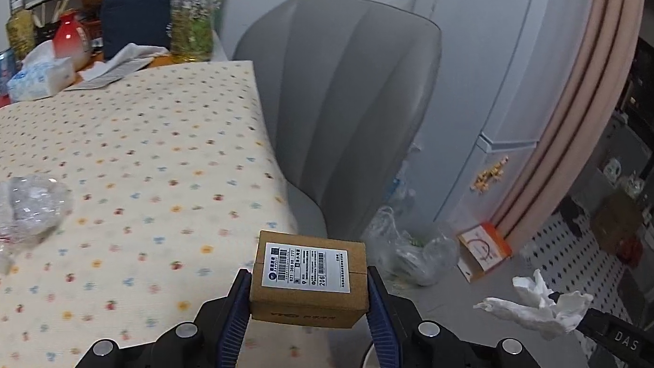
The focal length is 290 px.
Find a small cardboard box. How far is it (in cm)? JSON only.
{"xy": [307, 280], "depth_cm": 10.6}
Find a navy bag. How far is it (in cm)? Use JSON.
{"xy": [136, 6], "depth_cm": 41.7}
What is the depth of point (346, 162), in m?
0.567
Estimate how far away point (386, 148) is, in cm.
44.9
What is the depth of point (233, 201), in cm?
24.0
